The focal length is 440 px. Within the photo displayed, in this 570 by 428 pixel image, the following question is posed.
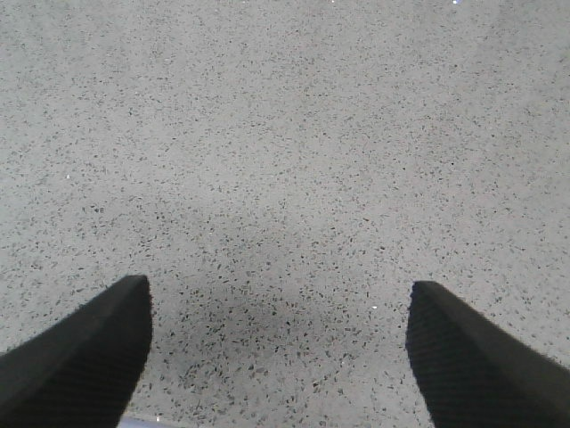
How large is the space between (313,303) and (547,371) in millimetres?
210

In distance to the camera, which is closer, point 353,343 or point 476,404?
point 476,404

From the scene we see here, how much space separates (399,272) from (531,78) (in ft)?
0.84

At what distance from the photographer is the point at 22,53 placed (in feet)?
1.27

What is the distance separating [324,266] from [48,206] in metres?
0.20

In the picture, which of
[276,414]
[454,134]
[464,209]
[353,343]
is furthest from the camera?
[454,134]

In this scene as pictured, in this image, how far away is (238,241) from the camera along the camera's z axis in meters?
0.30

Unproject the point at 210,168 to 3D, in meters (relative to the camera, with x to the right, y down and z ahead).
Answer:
(-0.054, -0.026, 0.333)

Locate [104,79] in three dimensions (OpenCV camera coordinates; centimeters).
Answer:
(-15.1, -10.5, 37.7)

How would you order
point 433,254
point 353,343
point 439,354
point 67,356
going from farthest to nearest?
point 433,254
point 353,343
point 439,354
point 67,356

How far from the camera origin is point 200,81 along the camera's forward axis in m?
0.38

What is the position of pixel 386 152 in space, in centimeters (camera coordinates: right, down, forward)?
(8.4, -4.2, 35.4)

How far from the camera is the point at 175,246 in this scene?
0.970 feet

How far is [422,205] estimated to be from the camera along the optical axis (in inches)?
12.92

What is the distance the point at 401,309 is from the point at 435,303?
191 millimetres

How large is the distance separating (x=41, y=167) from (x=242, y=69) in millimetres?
183

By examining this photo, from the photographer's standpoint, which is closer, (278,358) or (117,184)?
(278,358)

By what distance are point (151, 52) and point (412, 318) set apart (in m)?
0.36

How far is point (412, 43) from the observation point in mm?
433

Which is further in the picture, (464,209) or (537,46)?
(537,46)

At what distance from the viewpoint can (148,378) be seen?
0.820ft

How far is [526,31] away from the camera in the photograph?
1.495 feet

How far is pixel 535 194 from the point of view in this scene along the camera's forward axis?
1.119ft
